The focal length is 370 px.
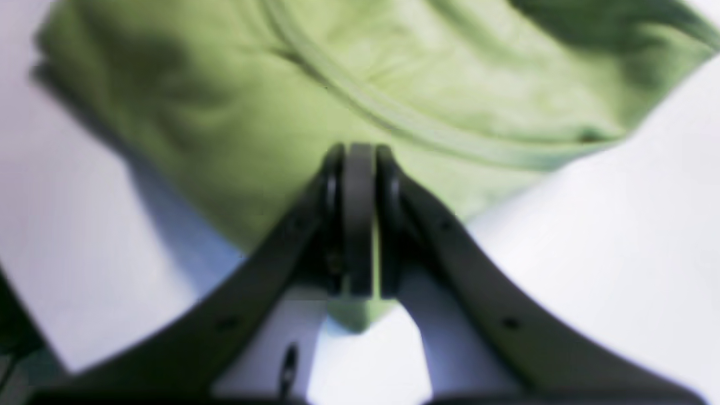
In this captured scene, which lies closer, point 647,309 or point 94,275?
point 94,275

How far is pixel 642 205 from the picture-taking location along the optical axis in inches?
9.35

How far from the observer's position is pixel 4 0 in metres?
0.158

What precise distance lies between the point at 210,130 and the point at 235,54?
0.035 m

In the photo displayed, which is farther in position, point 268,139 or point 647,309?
point 647,309

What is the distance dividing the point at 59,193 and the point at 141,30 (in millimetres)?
81

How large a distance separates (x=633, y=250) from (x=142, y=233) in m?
0.291

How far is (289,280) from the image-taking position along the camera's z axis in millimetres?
69

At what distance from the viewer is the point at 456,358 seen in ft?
0.224

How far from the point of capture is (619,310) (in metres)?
0.236

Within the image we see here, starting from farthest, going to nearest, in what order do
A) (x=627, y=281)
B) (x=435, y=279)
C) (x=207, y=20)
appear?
1. (x=627, y=281)
2. (x=207, y=20)
3. (x=435, y=279)

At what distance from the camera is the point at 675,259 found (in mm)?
245

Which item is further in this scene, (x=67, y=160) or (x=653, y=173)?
(x=653, y=173)

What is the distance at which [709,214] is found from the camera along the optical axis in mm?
252

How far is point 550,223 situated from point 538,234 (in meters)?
0.011

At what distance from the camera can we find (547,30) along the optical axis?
0.210 metres

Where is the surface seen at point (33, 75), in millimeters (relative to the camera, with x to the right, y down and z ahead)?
(-143, -56, 162)

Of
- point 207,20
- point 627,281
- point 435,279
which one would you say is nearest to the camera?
point 435,279

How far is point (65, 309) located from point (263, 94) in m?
0.131

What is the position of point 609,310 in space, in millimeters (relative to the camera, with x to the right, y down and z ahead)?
(164, 71, 234)

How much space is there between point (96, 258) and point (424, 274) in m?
0.162

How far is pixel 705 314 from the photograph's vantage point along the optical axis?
254 mm

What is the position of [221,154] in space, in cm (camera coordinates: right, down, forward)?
(-6.0, -2.1, 16.1)
